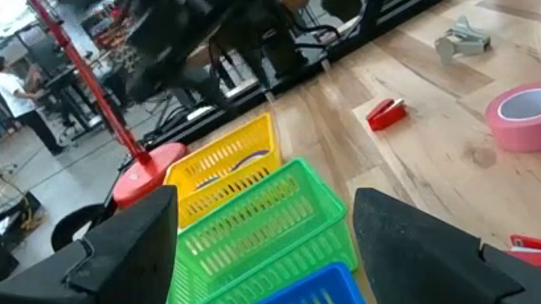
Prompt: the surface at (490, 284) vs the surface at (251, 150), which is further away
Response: surface at (251, 150)

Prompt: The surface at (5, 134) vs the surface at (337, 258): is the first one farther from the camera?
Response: yes

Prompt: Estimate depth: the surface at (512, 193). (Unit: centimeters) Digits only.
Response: 31.7

